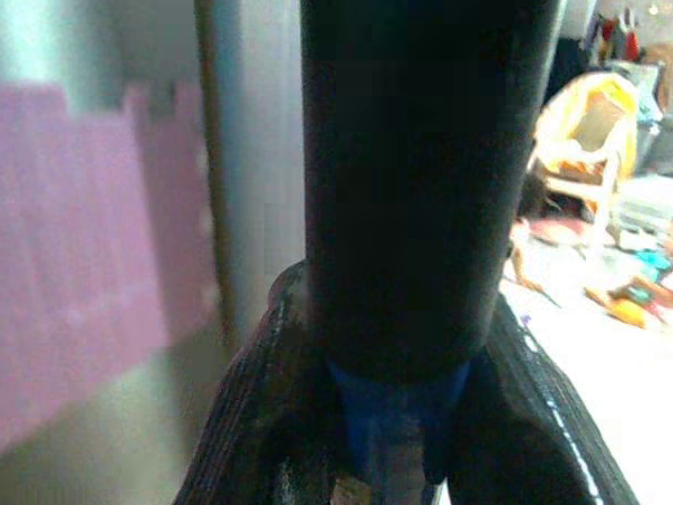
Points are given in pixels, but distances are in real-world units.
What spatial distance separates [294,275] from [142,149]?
585mm

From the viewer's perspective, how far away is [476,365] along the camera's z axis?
6.4 cm

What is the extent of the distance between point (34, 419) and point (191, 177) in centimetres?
36.5

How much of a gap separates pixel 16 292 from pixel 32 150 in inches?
5.97

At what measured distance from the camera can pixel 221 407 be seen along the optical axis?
0.060m

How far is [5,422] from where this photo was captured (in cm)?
50.6

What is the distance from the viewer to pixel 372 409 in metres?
0.063

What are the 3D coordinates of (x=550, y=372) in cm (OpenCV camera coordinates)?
(2.9, 1.6, 6.2)

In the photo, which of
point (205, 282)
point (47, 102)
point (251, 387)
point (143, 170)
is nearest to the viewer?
point (251, 387)

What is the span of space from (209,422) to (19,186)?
52.1 cm

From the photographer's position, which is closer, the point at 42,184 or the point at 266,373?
the point at 266,373

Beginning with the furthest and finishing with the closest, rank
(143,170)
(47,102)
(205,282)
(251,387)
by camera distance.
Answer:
(205,282)
(143,170)
(47,102)
(251,387)

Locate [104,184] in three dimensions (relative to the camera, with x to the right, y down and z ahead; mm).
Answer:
(-281, -82, 551)

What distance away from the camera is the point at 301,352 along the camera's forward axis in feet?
0.204

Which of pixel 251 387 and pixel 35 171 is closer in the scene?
pixel 251 387

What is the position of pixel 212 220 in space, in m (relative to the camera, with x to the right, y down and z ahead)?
(-0.201, -0.052, 0.740)

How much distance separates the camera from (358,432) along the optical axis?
65mm

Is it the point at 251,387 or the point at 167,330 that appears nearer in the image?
the point at 251,387

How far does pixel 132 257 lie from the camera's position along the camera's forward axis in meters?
0.607

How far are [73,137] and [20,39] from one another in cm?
10.2

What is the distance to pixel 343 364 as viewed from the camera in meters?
0.061

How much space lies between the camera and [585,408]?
6.1cm

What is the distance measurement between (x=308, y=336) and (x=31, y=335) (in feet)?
1.852
